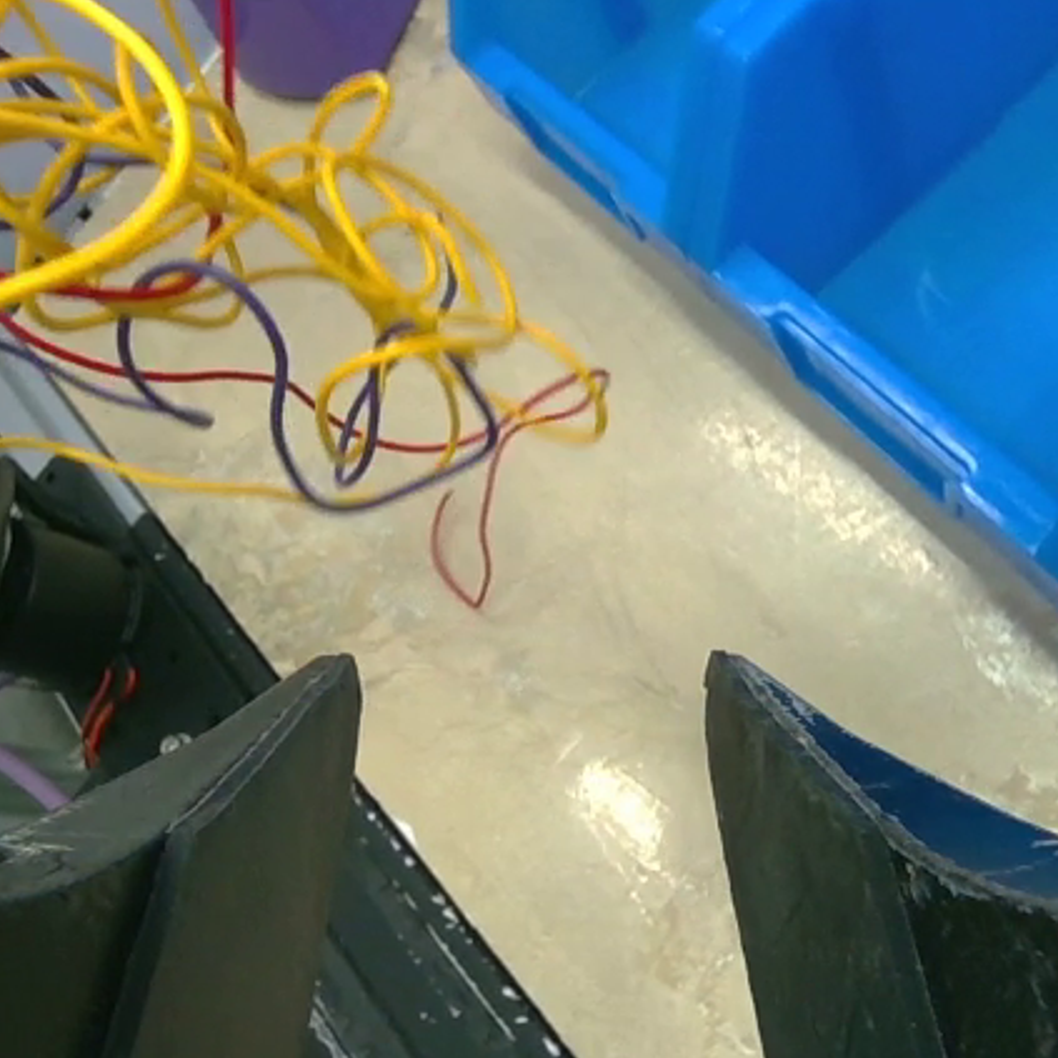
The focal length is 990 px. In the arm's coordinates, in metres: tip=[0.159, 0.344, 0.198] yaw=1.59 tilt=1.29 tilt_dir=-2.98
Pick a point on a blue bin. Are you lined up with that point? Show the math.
Blue bin: pixel (891, 143)
Spot straight below the gripper: (799, 815)
Gap right in the picture ~ 0.061 m
Gap up in the picture ~ 0.196 m
Picture right, in the arm's axes = (cos(yaw), sin(yaw)) = (cos(1.59), sin(1.59)) = (-0.019, 1.000)
Picture up, in the arm's axes = (-sin(yaw), cos(yaw)) = (-1.000, -0.019)
Move = gap right * picture right + gap up * picture up = 0.061 * (-0.019, 1.000) + 0.196 * (-1.000, -0.019) = (-0.197, 0.057) m
Goal = tip + move = (0.159, 0.344) + (-0.197, 0.057) = (-0.038, 0.401) m
Distance to move = sqrt((-0.197)**2 + 0.057**2) = 0.205 m
Lined up (within 0.02 m)? 0.205 >= 0.02, so no
